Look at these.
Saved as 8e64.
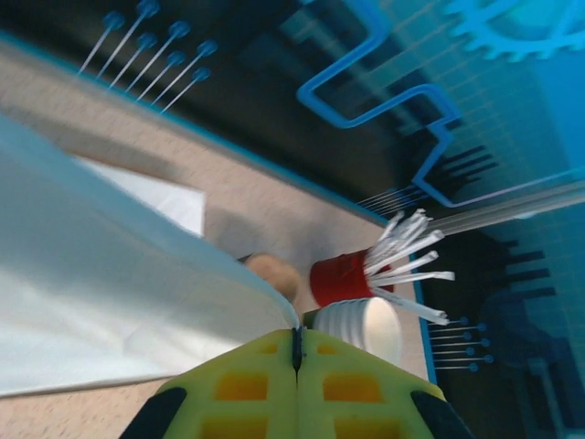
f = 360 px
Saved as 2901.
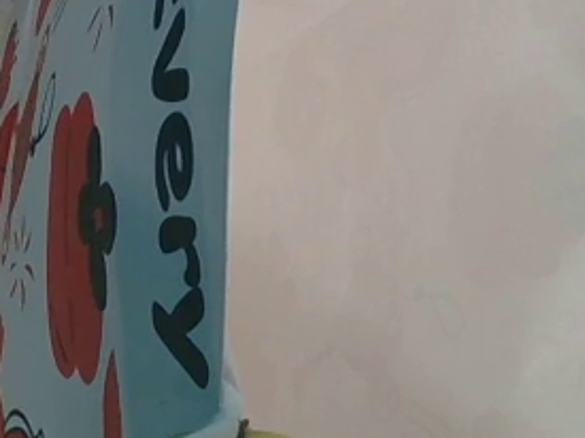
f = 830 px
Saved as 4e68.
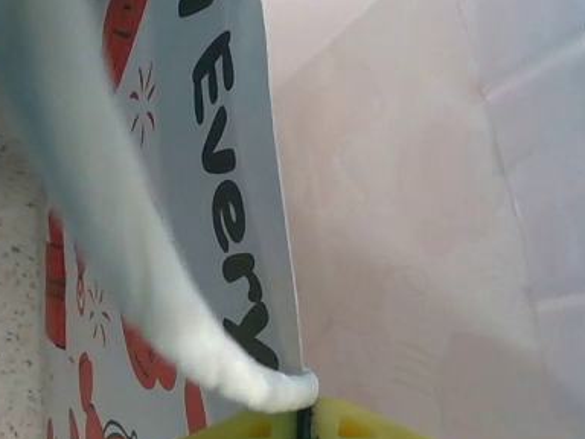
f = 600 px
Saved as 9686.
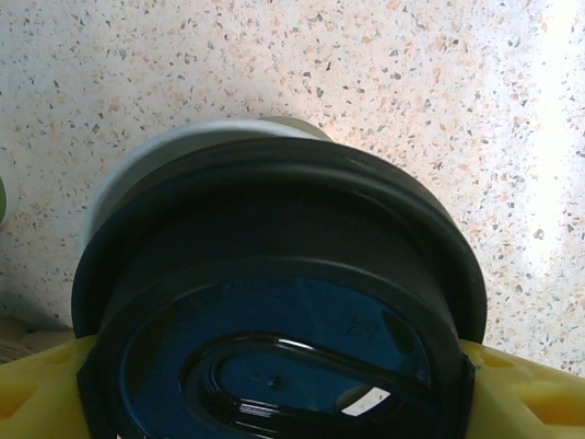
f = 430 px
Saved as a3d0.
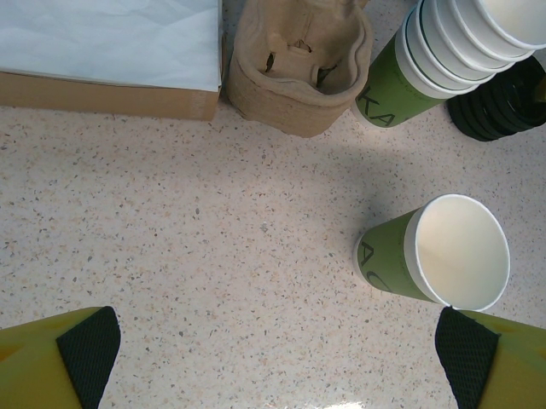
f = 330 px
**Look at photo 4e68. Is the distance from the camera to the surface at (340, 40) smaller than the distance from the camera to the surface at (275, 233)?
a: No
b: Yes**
a

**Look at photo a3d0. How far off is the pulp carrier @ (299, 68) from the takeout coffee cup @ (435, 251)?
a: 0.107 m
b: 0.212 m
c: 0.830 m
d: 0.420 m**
b

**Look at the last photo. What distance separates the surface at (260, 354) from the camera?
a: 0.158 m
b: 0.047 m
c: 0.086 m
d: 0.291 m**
d

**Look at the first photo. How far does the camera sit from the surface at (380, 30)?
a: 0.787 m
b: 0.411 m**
b

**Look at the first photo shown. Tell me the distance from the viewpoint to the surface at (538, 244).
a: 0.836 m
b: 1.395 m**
a

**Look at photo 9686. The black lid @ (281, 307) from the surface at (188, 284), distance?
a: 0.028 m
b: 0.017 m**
b

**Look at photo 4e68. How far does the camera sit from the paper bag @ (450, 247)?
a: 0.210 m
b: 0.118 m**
a

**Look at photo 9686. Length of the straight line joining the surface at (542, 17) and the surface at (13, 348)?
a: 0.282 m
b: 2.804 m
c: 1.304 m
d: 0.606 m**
a

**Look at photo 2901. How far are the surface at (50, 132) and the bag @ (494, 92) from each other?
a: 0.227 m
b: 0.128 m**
b

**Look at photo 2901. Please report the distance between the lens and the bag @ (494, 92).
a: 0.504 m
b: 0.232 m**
b

